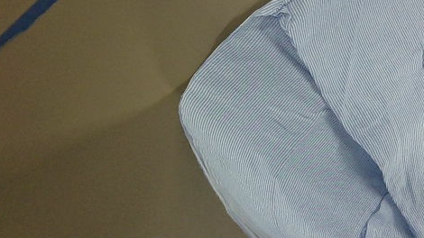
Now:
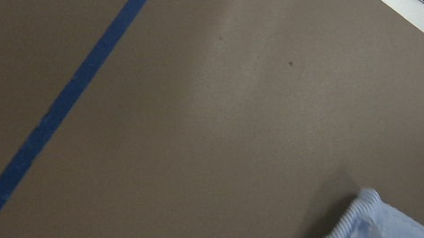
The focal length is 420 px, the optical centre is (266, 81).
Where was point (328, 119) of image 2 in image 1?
out of view
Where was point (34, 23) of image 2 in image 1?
out of view
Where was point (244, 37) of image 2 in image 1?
out of view
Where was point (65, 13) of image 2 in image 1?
out of view
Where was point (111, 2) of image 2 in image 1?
out of view
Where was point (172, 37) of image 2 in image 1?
out of view
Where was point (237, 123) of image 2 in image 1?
out of view
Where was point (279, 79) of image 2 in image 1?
out of view
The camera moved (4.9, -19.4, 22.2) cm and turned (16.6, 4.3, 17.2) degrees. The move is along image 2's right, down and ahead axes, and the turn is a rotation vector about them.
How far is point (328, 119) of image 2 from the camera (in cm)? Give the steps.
Same point in image 1: out of view, so can't triangulate
Estimated depth ≈ 33.3 cm
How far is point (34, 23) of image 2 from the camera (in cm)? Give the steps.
Same point in image 1: out of view, so can't triangulate
Estimated depth ≈ 25.3 cm
